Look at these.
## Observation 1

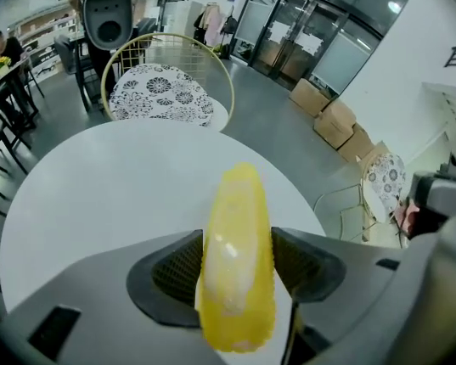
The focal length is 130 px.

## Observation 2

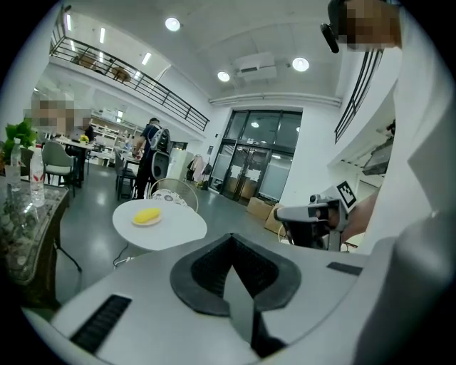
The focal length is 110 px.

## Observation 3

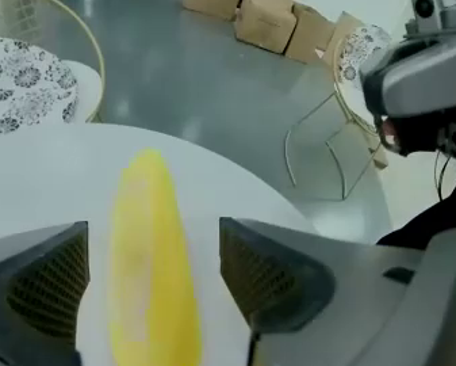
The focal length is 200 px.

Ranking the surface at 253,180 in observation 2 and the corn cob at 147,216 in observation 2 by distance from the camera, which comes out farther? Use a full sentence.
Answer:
Between the surface at 253,180 in observation 2 and the corn cob at 147,216 in observation 2, the greater distance from the camera belongs to the surface at 253,180 in observation 2.
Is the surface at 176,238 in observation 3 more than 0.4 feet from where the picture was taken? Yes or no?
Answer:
Yes.
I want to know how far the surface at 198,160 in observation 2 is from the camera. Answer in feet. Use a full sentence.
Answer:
The z-distance from the camera to the surface at 198,160 in observation 2 is 15.8 feet.
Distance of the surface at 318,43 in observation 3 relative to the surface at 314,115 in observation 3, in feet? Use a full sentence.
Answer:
The surface at 318,43 in observation 3 lies at a distance from the surface at 314,115 in observation 3 of about 4.2 feet.
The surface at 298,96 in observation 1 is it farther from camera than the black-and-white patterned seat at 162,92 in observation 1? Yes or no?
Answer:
Yes.
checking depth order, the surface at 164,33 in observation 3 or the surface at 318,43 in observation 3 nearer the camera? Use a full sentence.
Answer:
Weighing the surface at 164,33 in observation 3 against the surface at 318,43 in observation 3 for camera distance, the nearer is the surface at 164,33 in observation 3.
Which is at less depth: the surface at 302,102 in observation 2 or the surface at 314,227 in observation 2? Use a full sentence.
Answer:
Measured from the camera, the closer of the surface at 302,102 in observation 2 and the surface at 314,227 in observation 2 is the surface at 314,227 in observation 2.
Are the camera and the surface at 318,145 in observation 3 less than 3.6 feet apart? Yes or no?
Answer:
No.
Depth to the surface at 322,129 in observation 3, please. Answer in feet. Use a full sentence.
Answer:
Along the camera's viewing axis, the surface at 322,129 in observation 3 is 5.8 feet out.
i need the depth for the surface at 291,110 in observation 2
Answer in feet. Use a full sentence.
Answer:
The picture puts the surface at 291,110 in observation 2 at a depth of 12.2 feet.
